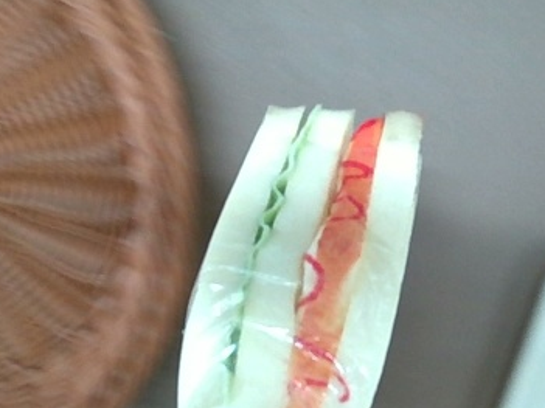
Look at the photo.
<question>How far is the sandwich @ x=305, y=314 away from the point at x=120, y=281? No need to be exact. Tell me briefly.</question>
<answer>approx 17 centimeters</answer>
<question>Find the distance between the point at x=3, y=306 and the point at x=244, y=3. No need to be exact. Tell me briefly.</question>
<answer>Somewhere around 19 centimeters.</answer>
<question>distance from camera to the point at x=395, y=351? No need to be exact. Answer in a sentence.</question>
<answer>I'd estimate 29 centimeters.</answer>
<question>Taking depth into account, what's the distance between the point at x=395, y=351 and the point at x=306, y=278? No need to be exact. Tell me briefly.</question>
<answer>Roughly 17 centimeters in a straight line.</answer>
<question>From this vantage point, how far off is the sandwich @ x=305, y=314? No need to be exact. Tell me briefly.</question>
<answer>About 13 centimeters.</answer>
<question>What's the camera depth reading for the point at x=306, y=278? No need to be exact. Answer in a sentence.</question>
<answer>I'd say 14 centimeters.</answer>
<question>Estimate the true distance between the point at x=443, y=103 and the point at x=124, y=267. No need to be exact. Answer in a sentence.</question>
<answer>I get 16 centimeters.</answer>
